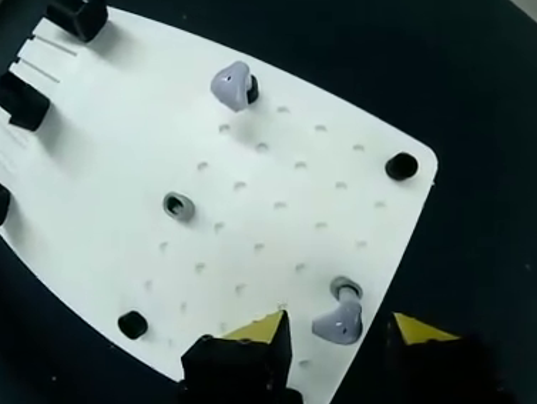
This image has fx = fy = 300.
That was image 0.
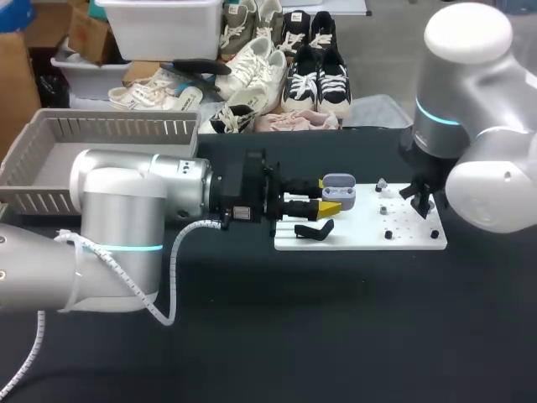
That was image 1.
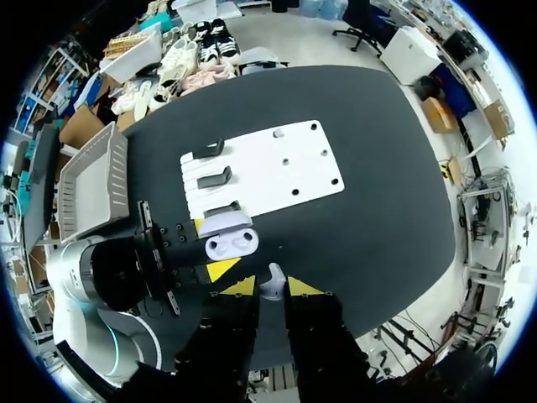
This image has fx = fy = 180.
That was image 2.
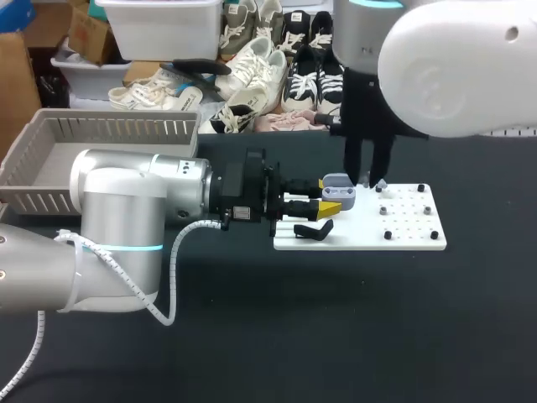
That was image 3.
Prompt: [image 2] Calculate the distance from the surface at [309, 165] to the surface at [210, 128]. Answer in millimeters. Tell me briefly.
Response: ~223 millimeters

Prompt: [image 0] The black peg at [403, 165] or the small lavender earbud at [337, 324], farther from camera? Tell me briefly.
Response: The black peg.

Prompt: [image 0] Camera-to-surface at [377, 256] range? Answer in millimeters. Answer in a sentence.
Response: Its depth is about 128 millimeters.

